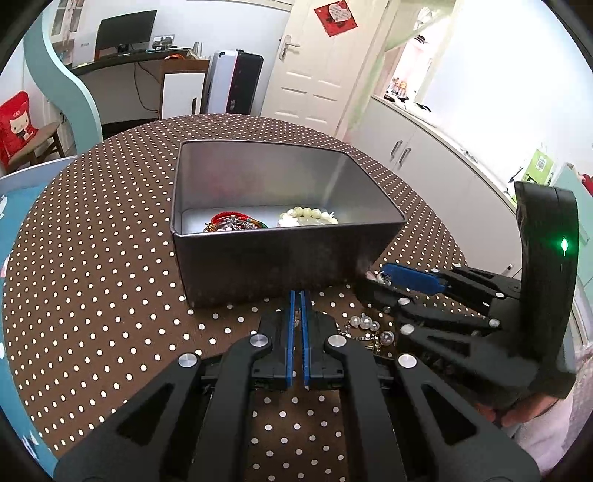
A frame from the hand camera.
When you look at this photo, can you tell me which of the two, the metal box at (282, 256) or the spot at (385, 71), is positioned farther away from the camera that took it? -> the spot at (385, 71)
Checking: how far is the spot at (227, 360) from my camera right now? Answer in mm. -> 65 millimeters
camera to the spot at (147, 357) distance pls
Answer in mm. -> 99 millimeters
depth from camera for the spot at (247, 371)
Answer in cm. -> 6.1 centimeters
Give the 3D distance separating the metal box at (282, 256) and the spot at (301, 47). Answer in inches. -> 84.4 inches
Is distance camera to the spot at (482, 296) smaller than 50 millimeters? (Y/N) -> N
